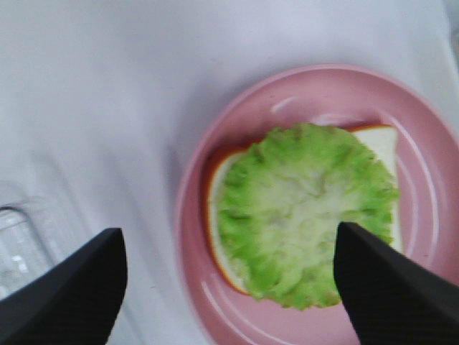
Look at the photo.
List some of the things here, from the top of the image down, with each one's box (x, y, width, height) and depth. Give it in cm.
- pink plate: [176, 65, 283, 280]; 24.9 cm
- green lettuce leaf: [218, 124, 180, 186]; 21.2 cm
- white bread slice: [207, 125, 195, 169]; 23.4 cm

